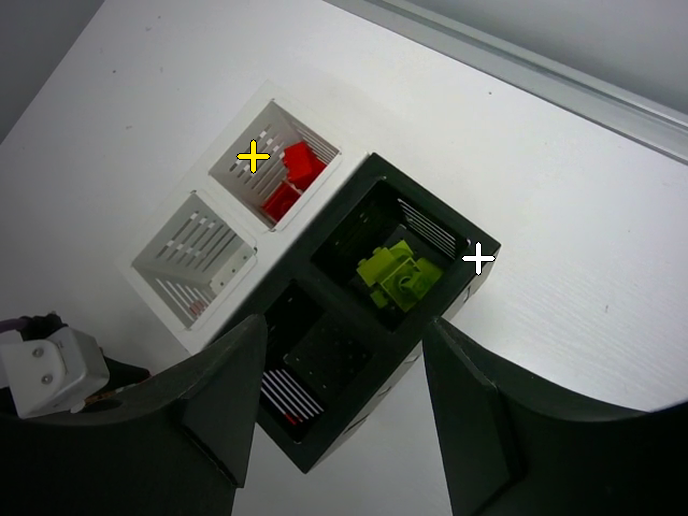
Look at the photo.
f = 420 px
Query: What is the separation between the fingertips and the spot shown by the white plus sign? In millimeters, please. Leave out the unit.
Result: 142
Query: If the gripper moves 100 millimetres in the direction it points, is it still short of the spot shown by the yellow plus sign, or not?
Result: yes
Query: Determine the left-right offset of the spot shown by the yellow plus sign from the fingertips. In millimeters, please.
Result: left: 76
